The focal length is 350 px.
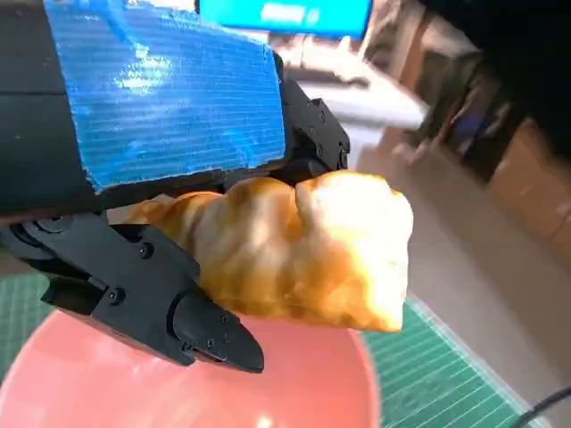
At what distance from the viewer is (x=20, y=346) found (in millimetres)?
283

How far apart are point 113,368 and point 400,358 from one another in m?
0.241

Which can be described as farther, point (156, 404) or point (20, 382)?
point (156, 404)

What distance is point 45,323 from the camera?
0.591ft

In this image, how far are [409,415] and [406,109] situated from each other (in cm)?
79.2

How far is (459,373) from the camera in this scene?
12.52 inches

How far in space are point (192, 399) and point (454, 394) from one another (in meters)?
0.220

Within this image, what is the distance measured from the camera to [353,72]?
1.091 meters

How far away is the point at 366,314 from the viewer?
0.303 feet

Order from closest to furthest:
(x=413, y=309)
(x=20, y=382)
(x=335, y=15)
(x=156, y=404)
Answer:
(x=20, y=382)
(x=156, y=404)
(x=413, y=309)
(x=335, y=15)

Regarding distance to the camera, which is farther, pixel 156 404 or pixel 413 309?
pixel 413 309

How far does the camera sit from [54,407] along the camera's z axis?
176 mm

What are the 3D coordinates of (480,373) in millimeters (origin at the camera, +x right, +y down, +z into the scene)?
(182, 145, 321)

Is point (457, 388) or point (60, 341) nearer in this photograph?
point (60, 341)

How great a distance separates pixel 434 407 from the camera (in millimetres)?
287

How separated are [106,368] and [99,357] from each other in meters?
0.010

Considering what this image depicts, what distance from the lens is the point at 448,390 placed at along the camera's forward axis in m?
0.302

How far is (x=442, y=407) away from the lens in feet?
0.946

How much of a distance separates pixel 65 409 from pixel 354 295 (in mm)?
180

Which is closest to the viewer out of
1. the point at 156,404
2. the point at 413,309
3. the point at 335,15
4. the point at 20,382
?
the point at 20,382

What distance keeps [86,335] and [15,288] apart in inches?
7.42

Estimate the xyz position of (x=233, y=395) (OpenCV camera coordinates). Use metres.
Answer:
(-0.038, 0.133, 0.259)

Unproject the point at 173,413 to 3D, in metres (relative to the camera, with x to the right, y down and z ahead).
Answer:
(-0.078, 0.138, 0.243)
